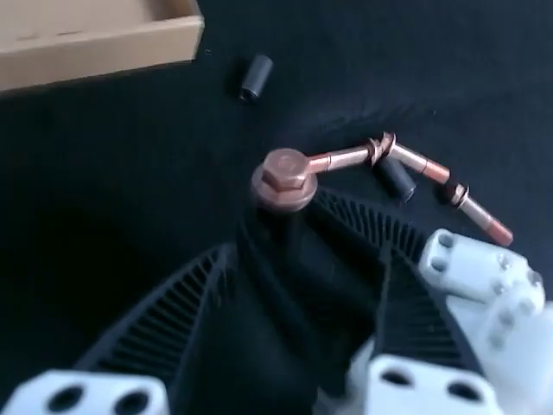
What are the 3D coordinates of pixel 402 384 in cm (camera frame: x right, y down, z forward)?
(2.7, 3.6, 7.9)

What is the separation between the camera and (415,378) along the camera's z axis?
7.8 cm

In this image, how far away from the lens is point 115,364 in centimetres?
7.9

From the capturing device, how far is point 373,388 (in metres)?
0.075

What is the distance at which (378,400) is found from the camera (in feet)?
0.239

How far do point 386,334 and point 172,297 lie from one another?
0.179 feet

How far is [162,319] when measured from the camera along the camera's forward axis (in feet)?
0.315

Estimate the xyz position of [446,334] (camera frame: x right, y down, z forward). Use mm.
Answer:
(42, 31, 93)

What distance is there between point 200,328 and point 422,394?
5.1 cm

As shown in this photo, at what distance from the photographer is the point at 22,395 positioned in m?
0.069

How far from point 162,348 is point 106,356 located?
0.038 ft

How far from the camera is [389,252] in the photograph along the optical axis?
0.416ft

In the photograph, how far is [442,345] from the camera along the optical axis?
0.090 m

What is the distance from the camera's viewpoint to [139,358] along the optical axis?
0.270 ft

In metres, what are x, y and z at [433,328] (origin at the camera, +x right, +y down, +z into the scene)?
(0.040, 0.030, 0.094)
